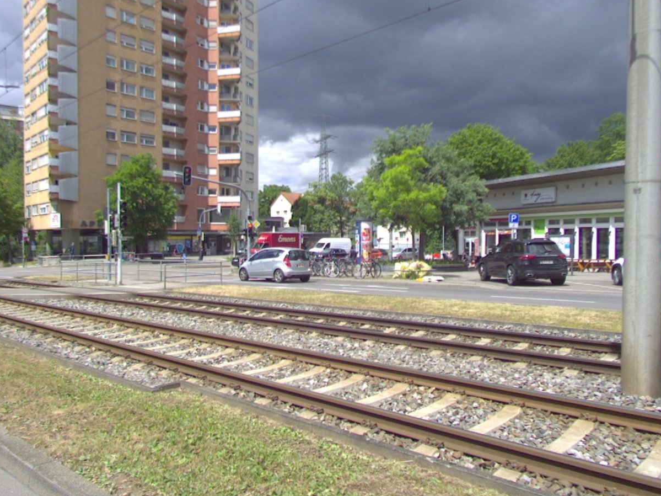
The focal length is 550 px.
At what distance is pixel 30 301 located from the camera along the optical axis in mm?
17305

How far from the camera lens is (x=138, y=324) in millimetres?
10846

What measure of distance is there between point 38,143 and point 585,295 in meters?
64.7

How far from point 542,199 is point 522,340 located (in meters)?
29.9

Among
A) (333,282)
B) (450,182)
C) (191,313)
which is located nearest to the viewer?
(191,313)

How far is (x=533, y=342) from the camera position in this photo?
29.8ft

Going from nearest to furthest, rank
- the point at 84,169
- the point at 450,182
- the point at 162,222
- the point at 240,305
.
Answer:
the point at 240,305
the point at 450,182
the point at 162,222
the point at 84,169

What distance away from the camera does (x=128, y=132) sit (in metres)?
64.0

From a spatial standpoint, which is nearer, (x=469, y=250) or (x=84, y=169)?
(x=469, y=250)

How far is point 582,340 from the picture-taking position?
8.75 metres

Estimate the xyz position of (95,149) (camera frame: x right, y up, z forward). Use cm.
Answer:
(-2662, 1079, 6090)

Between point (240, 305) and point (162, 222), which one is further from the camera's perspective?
point (162, 222)

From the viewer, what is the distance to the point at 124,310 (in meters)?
13.8

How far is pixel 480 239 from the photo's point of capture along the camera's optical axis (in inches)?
1678

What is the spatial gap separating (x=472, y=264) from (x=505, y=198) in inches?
216

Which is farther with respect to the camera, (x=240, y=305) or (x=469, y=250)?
(x=469, y=250)

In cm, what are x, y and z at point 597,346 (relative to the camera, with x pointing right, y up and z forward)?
(399, -144, 845)

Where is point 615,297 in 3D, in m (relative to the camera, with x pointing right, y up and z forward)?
(8.67, -1.45, 17.23)

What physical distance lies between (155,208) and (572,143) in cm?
5118

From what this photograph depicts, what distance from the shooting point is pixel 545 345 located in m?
8.97

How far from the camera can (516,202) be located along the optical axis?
3926 centimetres

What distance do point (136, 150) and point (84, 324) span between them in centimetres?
5732

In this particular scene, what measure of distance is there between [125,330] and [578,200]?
30656mm
